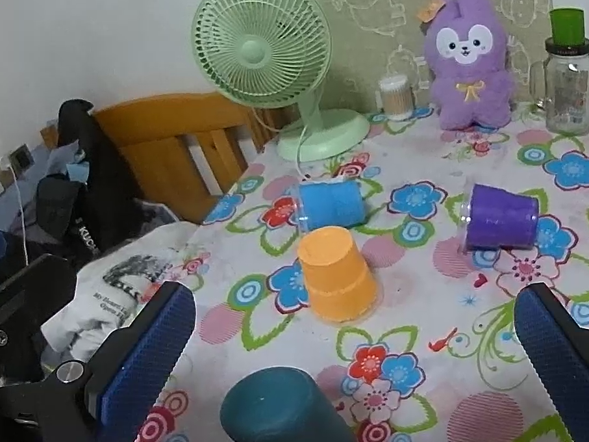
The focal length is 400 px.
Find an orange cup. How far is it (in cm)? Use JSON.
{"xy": [340, 285], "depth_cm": 34.9}
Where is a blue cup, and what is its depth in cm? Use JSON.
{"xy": [336, 202], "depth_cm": 46.7}
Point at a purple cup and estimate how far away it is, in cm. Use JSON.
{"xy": [499, 217], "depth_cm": 37.2}
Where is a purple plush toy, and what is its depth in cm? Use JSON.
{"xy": [466, 44], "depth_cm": 59.0}
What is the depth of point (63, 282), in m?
0.107
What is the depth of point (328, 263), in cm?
33.7
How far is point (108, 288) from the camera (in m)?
0.592
